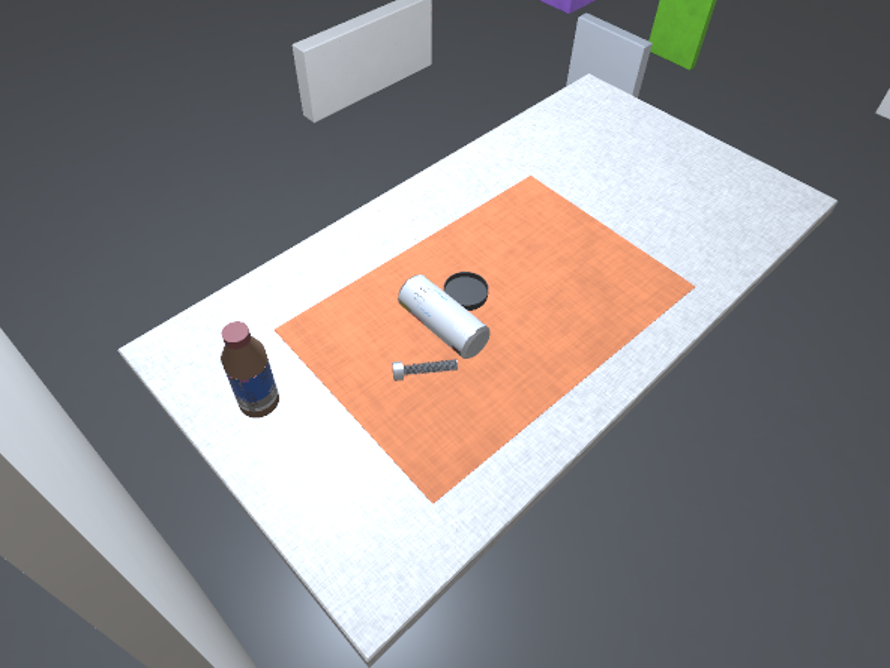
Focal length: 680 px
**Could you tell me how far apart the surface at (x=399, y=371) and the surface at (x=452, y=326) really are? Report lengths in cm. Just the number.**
9.0

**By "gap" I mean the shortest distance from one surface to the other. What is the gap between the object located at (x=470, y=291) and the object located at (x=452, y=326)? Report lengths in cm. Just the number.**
1.1

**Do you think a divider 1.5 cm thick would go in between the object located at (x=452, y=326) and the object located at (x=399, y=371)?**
No

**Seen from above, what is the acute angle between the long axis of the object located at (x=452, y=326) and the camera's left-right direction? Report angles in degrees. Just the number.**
46

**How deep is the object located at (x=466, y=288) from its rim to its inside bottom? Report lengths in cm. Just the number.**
1.0

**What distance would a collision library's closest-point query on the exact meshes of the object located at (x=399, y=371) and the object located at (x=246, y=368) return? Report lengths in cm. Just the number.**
14.8

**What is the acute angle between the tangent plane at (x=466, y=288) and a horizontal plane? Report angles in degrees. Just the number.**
0

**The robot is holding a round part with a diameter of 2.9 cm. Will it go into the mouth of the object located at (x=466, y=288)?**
Yes

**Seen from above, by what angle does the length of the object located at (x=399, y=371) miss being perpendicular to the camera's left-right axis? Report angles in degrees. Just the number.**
80

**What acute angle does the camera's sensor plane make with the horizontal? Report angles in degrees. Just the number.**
38

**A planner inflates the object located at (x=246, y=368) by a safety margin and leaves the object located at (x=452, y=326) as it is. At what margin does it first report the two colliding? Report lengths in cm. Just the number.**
20.2

